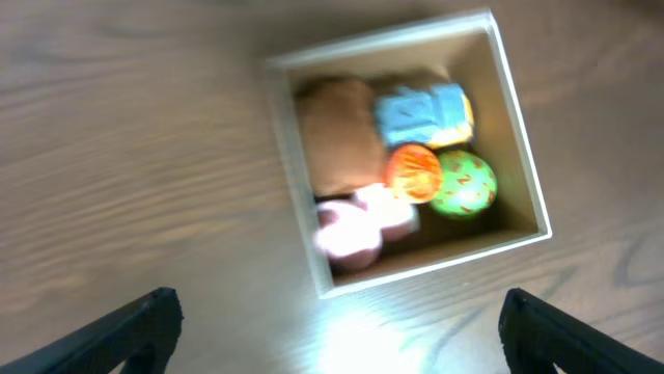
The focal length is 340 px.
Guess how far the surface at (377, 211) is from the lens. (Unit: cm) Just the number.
32.2
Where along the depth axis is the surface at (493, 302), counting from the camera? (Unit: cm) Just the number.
37.0
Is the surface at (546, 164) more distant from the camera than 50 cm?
No.
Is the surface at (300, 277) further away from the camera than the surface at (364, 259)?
Yes.
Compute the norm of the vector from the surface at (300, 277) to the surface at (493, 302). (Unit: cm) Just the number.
21.5
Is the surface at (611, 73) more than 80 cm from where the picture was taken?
No.
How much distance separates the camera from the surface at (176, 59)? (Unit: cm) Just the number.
37.0
